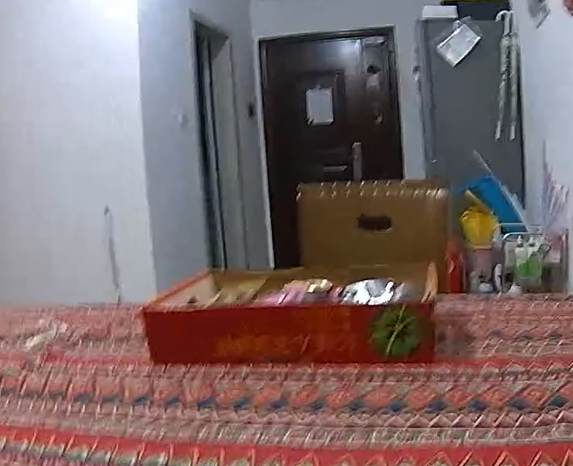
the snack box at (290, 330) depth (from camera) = 61 centimeters.
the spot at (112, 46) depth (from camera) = 297 centimeters.
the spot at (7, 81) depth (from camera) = 313 centimeters.
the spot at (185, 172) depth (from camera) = 354 centimeters.
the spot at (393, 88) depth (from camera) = 473 centimeters.
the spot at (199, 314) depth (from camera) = 63 centimeters.
